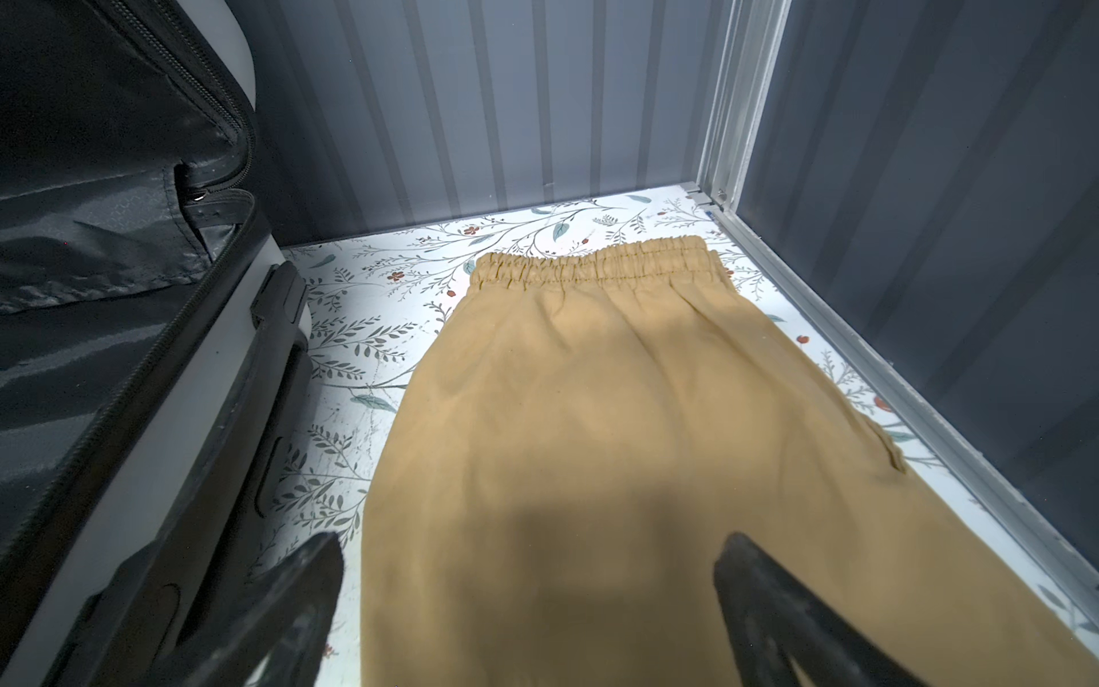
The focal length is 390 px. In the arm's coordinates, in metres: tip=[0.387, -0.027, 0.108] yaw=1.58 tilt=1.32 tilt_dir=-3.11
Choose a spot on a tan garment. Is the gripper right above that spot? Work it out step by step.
Tan garment: at (616, 423)
Where the gripper would land: (542, 639)
Offset right in the image ≈ 0.039 m
Offset up in the image ≈ 0.077 m
Image right, in the arm's axes = (cos(yaw), sin(yaw)) = (cos(1.58), sin(1.58)) = (-0.009, 1.000)
Image up, in the arm's axes = (-sin(yaw), cos(yaw)) = (-1.000, -0.009)
Move = offset right × image right + offset up × image up = 0.039 × (-0.009, 1.000) + 0.077 × (-1.000, -0.009) = (-0.077, 0.038) m
Goal = tip + move = (0.387, -0.027) + (-0.077, 0.038) = (0.310, 0.011) m
Distance to move = √((-0.077)² + 0.038²) = 0.086 m
Lined up (within 0.02 m)? 0.086 ≥ 0.02, so no
